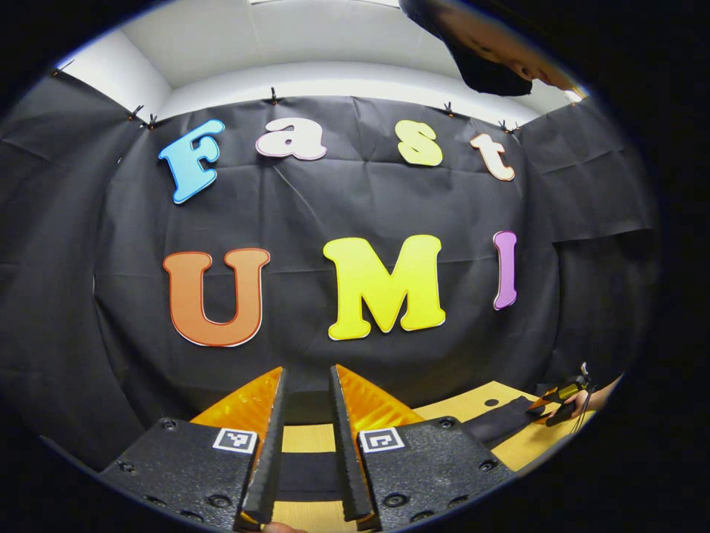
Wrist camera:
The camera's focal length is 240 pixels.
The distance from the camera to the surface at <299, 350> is 21.6 in.
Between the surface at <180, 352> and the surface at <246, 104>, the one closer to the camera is the surface at <180, 352>.
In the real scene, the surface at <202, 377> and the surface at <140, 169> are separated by 30.9 in, point to point.
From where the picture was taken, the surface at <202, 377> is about 18.4 in away.
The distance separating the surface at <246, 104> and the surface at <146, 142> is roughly 16.3 in.
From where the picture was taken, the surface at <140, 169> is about 19.0 in away.
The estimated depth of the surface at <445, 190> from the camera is 27.1 in.
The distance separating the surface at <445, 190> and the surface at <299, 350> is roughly 27.0 in.
